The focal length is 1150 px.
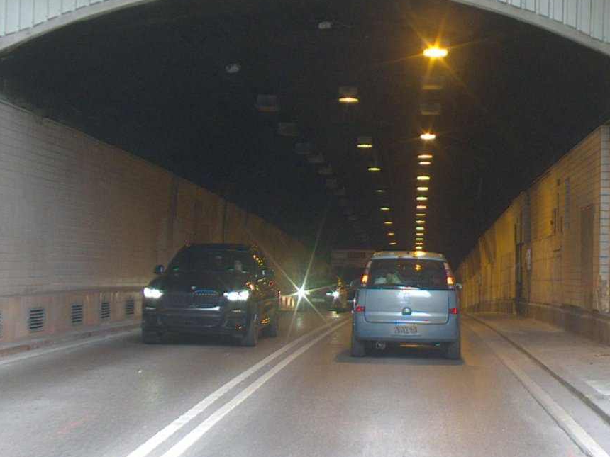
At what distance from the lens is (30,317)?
60.7 ft

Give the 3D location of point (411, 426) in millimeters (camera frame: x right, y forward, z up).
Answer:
(951, 10224, -1698)

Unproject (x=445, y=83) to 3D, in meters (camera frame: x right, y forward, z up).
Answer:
(2.81, 22.84, 2.76)

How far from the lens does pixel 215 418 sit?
34.6 ft

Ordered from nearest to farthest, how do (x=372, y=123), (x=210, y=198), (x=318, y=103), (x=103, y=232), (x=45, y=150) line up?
(x=45, y=150) < (x=103, y=232) < (x=318, y=103) < (x=372, y=123) < (x=210, y=198)

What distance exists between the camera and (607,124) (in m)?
20.4

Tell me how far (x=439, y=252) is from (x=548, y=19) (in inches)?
146

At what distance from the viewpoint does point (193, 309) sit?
1895cm

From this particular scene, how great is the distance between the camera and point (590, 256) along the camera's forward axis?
69.6 feet

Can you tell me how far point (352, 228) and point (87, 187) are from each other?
4443cm

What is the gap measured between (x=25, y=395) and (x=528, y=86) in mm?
12862

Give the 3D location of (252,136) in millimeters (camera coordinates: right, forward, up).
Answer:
(-1436, 32396, 2461)

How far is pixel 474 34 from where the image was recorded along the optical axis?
18.6m

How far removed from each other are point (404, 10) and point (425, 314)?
4.81m

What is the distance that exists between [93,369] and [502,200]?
98.6 ft

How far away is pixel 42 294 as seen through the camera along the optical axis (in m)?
20.8

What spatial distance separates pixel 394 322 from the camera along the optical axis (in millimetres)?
16440

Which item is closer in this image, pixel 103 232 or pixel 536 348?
pixel 536 348

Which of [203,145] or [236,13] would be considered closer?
[236,13]

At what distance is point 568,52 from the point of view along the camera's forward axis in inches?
695

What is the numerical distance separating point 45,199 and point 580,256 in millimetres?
10300

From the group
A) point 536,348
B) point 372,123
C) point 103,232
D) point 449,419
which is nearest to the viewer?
point 449,419

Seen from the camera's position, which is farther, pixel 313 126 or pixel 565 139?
pixel 313 126
